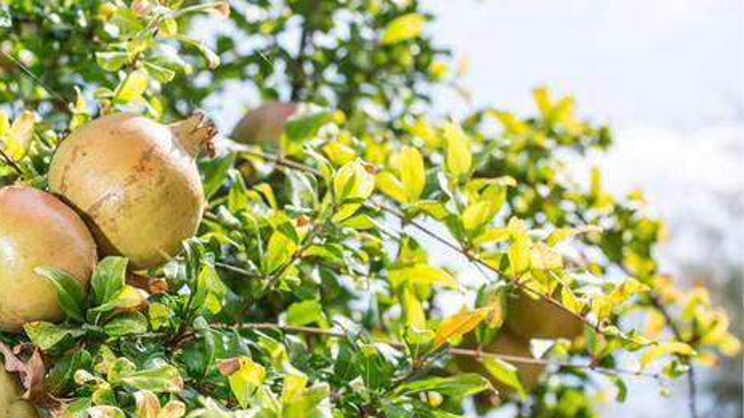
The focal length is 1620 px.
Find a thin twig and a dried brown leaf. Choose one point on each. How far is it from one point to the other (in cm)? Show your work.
Thin twig: pixel (452, 351), depth: about 91.4 cm
Dried brown leaf: pixel (29, 373), depth: about 76.1 cm
Difference in the image plane: about 22.1 cm
Depth difference = 91.4 - 76.1 = 15.3 cm
Distance = sqrt(difference in the image plane^2 + depth difference^2) = sqrt(22.1^2 + 15.3^2) = 26.9 cm
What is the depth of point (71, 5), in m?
1.141
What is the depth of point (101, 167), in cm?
79.3
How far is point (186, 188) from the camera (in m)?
0.811
